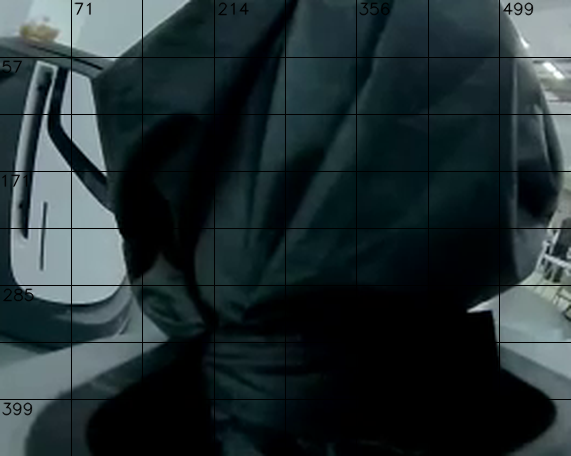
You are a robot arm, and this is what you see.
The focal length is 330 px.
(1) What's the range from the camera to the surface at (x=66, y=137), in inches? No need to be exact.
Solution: Around 36 inches.
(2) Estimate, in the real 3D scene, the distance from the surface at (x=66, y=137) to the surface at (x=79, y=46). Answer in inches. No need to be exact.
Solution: Around 62 inches.
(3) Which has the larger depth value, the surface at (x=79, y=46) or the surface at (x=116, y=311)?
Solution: The surface at (x=79, y=46).
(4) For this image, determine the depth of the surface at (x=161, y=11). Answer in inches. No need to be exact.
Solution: Around 76 inches.
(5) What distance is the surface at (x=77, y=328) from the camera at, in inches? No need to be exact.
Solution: Around 44 inches.
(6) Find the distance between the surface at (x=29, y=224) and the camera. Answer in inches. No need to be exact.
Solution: Around 38 inches.
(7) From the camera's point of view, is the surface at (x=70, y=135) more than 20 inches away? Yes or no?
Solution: Yes.
